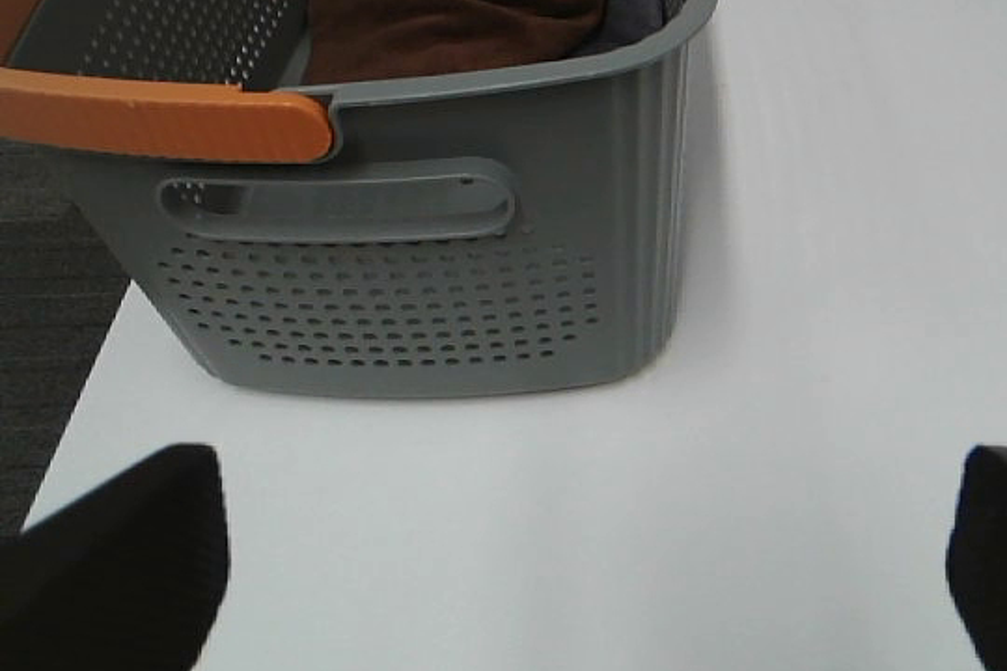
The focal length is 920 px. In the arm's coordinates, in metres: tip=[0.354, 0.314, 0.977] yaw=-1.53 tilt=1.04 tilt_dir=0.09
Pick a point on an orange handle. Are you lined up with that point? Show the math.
Orange handle: at (168, 110)
Where the gripper would land, going straight down: below the picture
Error right in the picture ≈ -0.117 m
Error up in the picture ≈ 0.140 m
Picture right, in the arm's axes = (cos(yaw), sin(yaw)) = (cos(-1.53), sin(-1.53)) = (0.041, -0.999)
Picture up, in the arm's axes = (-sin(yaw), cos(yaw)) = (0.999, 0.041)
Move = error right × picture right + error up × picture up = -0.117 × (0.041, -0.999) + 0.140 × (0.999, 0.041) = (0.135, 0.123) m
Target = tip + move = (0.354, 0.314) + (0.135, 0.123) = (0.489, 0.437) m
Distance to move = √(0.135² + 0.123²) = 0.183 m
Lined up (within 0.02 m)? 0.183 ≥ 0.02, so no
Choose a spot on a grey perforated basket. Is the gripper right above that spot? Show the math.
Grey perforated basket: at (429, 289)
Where the gripper would land, going straight down: below the picture
Error right in the picture ≈ -0.066 m
Error up in the picture ≈ 0.148 m
Picture right, in the arm's axes = (cos(yaw), sin(yaw)) = (cos(-1.53), sin(-1.53)) = (0.041, -0.999)
Picture up, in the arm's axes = (-sin(yaw), cos(yaw)) = (0.999, 0.041)
Move = error right × picture right + error up × picture up = -0.066 × (0.041, -0.999) + 0.148 × (0.999, 0.041) = (0.145, 0.072) m
Target = tip + move = (0.354, 0.314) + (0.145, 0.072) = (0.499, 0.386) m
Distance to move = √(0.145² + 0.072²) = 0.162 m
Lined up (within 0.02 m)? 0.162 ≥ 0.02, so no
